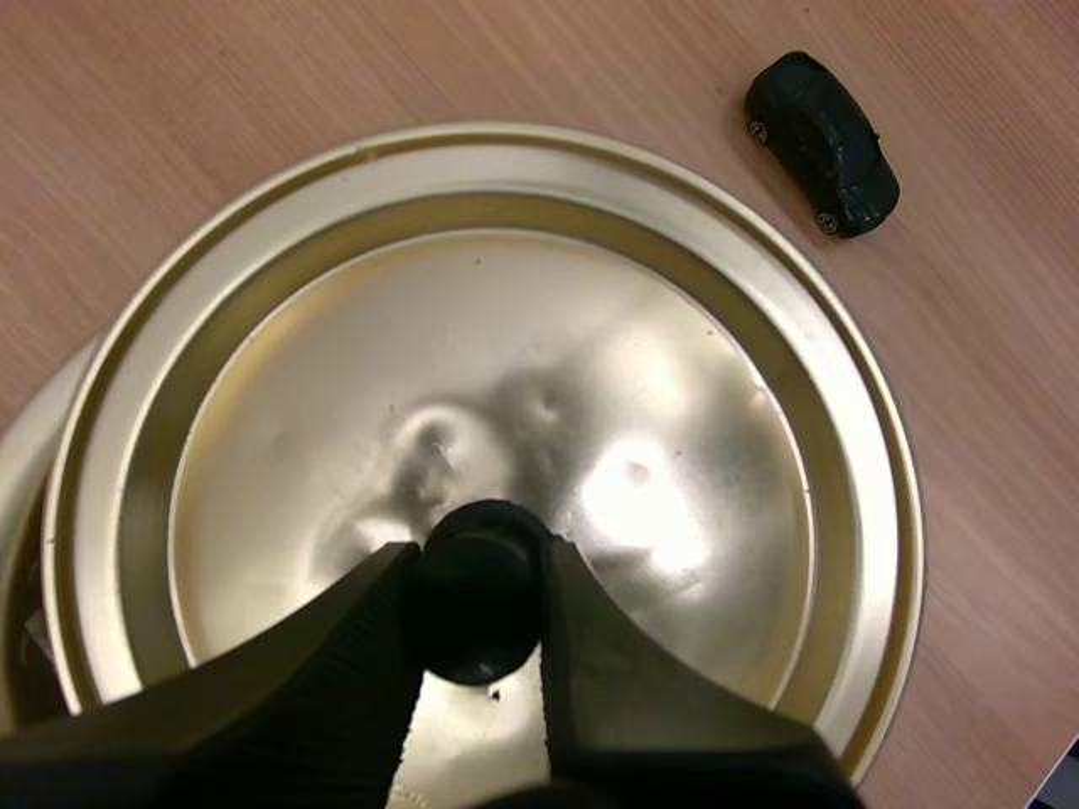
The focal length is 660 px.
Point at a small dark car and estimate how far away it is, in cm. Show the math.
Pixel: (806, 118)
Opposite edges: (767, 68), (879, 222)
Size in the image = √((879 - 767)² + (222 - 68)²) = 190 px
Actual size ≈ 6.7 cm
Depth = focal length · actual size / size in the image = 660 · 6.7 / 190 = 23.3 cm
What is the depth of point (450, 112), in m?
0.22
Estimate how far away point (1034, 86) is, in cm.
26.7
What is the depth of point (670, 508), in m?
0.14
